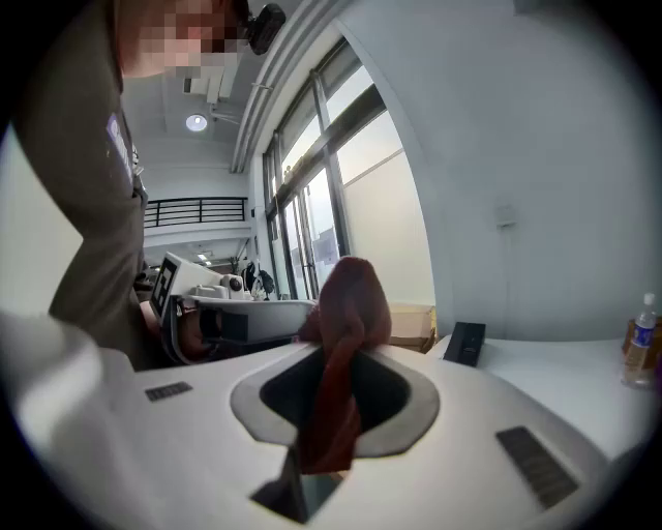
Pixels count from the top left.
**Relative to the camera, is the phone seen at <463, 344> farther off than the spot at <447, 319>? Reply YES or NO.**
NO

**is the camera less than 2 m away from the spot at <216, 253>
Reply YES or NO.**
NO

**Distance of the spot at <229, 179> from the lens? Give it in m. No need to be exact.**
Around 4.03 m

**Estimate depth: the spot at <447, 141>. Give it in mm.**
Around 544 mm

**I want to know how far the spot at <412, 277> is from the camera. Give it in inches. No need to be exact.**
Around 47 in

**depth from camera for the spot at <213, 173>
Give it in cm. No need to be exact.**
Around 375 cm

